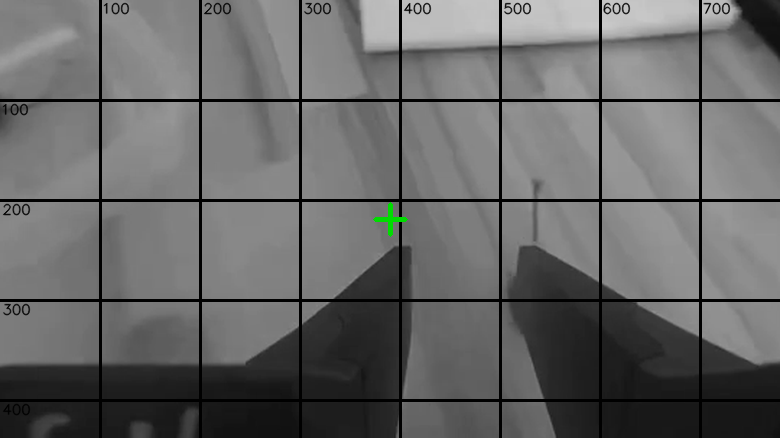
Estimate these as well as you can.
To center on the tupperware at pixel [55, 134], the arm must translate left.
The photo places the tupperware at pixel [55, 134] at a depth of 23 centimetres.
